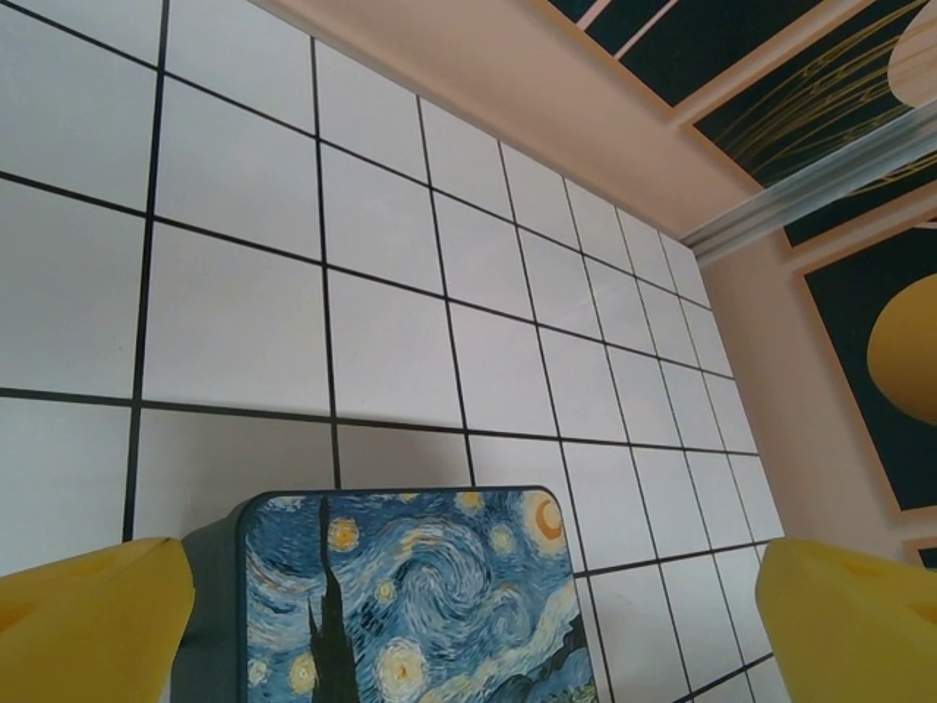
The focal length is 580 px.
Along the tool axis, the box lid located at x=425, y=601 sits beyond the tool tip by 9.4 centimeters.
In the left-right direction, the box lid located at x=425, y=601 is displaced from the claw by 1.8 centimeters to the left.
